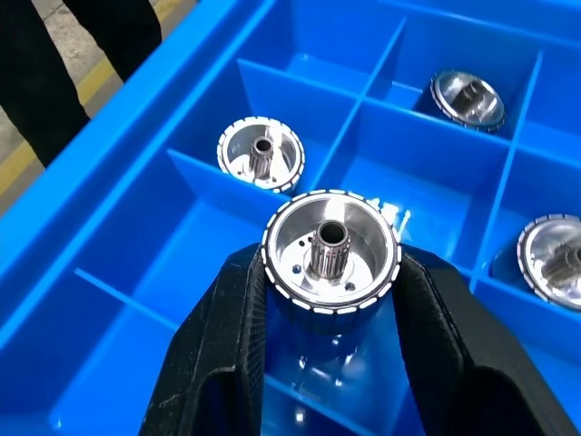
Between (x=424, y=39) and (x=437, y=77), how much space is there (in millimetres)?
19

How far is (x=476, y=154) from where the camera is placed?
0.129 metres

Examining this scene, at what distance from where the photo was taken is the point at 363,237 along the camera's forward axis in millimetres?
97

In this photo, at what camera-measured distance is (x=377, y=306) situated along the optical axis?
0.088 meters

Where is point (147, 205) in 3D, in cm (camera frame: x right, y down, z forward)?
(-4.8, -0.4, 12.6)

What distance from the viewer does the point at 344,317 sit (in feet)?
0.275

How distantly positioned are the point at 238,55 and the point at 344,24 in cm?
5.5

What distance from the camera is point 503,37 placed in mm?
141

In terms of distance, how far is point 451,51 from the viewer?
0.152 meters

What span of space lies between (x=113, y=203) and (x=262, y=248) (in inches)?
2.14

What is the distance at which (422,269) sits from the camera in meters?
0.079

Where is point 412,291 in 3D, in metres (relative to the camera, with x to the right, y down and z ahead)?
(0.029, 0.017, 0.081)

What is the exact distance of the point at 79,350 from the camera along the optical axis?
0.114 metres

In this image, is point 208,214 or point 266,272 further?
point 208,214

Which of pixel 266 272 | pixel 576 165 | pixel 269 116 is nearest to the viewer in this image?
pixel 266 272

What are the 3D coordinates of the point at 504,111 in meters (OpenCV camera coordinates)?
(0.091, -0.044, 0.147)

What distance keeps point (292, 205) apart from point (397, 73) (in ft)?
0.364

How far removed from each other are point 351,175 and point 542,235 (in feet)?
0.238

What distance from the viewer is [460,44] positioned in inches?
5.85

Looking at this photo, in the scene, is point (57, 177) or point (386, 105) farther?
point (386, 105)

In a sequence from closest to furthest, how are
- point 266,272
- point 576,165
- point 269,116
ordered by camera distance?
1. point 266,272
2. point 576,165
3. point 269,116

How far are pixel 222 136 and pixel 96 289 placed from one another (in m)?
0.070
